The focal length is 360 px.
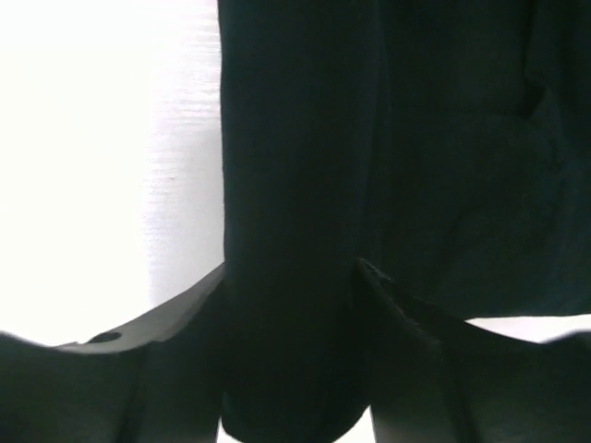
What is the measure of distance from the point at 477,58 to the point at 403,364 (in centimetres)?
15.0

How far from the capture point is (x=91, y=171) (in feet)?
0.514

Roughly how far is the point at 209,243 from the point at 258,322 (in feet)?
0.248

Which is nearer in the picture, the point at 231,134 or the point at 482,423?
the point at 482,423

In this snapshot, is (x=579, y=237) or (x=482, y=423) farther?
(x=579, y=237)

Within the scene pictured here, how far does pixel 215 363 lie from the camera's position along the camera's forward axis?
11.0cm

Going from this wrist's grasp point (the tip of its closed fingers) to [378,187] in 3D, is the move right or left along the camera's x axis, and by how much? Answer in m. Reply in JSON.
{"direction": "right", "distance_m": 0.040}

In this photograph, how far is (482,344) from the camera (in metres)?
0.063

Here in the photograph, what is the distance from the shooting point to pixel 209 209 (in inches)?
6.65

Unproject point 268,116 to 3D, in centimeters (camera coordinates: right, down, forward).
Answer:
(-0.7, -3.0, 10.0)

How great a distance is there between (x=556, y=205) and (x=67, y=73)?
243 mm

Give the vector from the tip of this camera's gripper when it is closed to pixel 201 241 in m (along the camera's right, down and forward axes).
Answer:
(-0.042, -0.009, 0.022)

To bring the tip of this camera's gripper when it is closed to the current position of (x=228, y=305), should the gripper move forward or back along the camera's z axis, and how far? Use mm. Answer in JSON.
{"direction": "back", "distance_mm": 40}

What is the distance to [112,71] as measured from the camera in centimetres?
15.0

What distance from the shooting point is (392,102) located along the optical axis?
0.531 feet

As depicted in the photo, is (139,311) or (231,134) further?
(139,311)

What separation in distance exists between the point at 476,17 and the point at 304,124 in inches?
4.66

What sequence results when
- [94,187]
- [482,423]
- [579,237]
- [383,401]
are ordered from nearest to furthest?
[482,423]
[383,401]
[94,187]
[579,237]

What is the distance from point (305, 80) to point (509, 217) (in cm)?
14.3

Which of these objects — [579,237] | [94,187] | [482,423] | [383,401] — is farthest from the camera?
[579,237]

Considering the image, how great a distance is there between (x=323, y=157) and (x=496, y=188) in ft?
0.399

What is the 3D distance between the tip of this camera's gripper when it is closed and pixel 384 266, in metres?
0.054

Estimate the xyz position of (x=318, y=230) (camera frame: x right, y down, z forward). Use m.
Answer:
(0.008, 0.002, 0.105)

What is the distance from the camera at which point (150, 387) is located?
0.063 meters

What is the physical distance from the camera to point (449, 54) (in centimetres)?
16.2

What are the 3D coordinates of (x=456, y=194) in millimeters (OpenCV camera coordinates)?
(82, -14, 176)

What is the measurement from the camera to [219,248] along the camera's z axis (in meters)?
0.174
